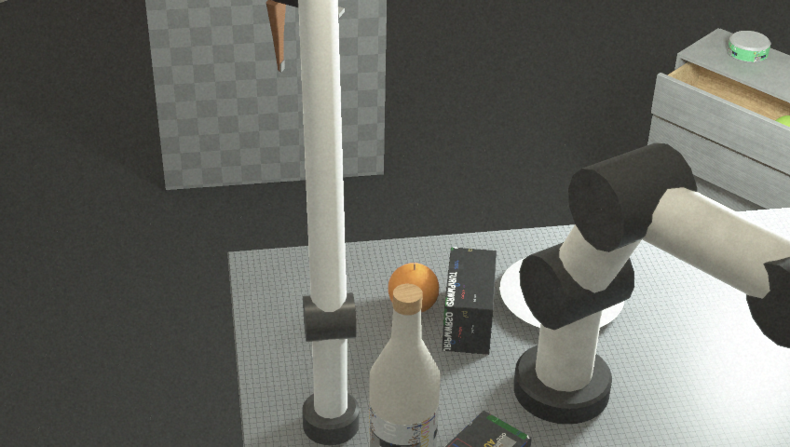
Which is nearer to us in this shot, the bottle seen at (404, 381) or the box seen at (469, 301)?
Between the bottle seen at (404, 381) and the box seen at (469, 301), the one more in the foreground is the bottle.

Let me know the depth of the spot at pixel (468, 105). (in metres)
From the viewpoint of this photo, the spot at pixel (468, 105) is 3.51 m away.

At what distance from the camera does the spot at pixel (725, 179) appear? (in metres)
The distance from the camera to the spot at pixel (725, 179) is 2.63 m.

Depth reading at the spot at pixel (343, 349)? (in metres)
From the lens, the spot at pixel (343, 349) is about 1.46 m away.

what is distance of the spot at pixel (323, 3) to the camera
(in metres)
The camera depth at the spot at pixel (323, 3) is 1.28 m.

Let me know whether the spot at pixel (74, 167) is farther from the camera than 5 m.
No.

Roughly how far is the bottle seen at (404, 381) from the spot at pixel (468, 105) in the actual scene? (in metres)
The vector from the bottle seen at (404, 381) to the spot at pixel (468, 105) has a length of 2.25 m.

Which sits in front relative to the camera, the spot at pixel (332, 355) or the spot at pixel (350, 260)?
In this photo, of the spot at pixel (332, 355) and the spot at pixel (350, 260), the one closer to the camera is the spot at pixel (332, 355).

